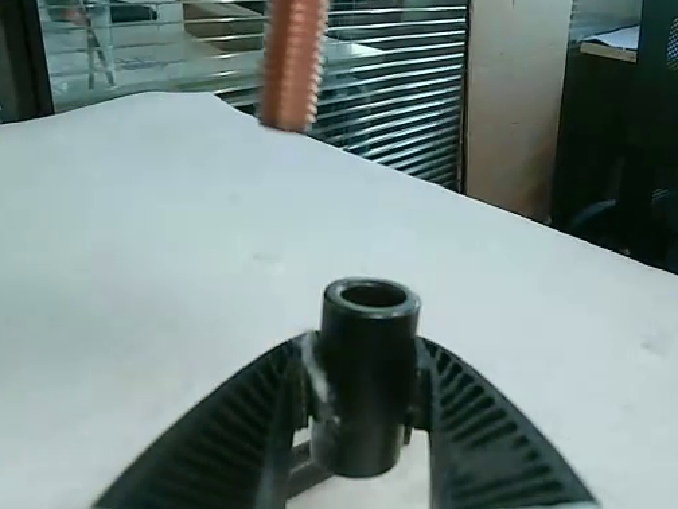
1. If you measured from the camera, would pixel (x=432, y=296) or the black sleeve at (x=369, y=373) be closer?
the black sleeve at (x=369, y=373)
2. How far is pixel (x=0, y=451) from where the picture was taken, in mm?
258 mm
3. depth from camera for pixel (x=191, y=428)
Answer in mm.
102 mm
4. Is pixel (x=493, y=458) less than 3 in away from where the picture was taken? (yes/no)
no
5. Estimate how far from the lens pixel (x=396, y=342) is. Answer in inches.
4.7 in
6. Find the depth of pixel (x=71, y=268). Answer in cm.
37.9 cm
